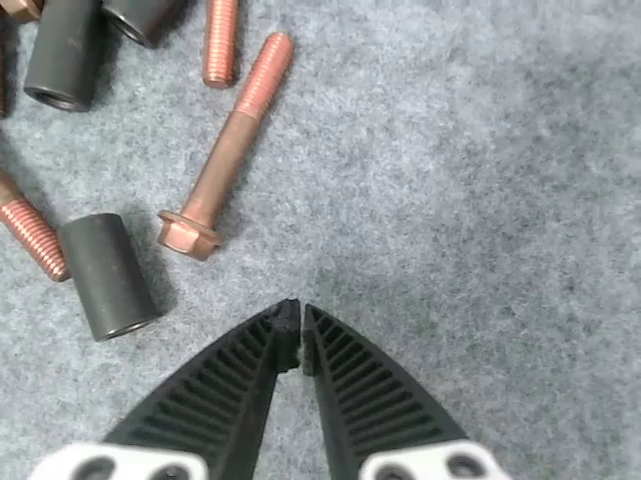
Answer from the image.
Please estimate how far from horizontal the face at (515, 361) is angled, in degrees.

0°

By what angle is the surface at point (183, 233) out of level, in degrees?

6°

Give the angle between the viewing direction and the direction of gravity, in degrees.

7°

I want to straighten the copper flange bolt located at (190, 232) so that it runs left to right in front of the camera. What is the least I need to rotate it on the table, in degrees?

72°

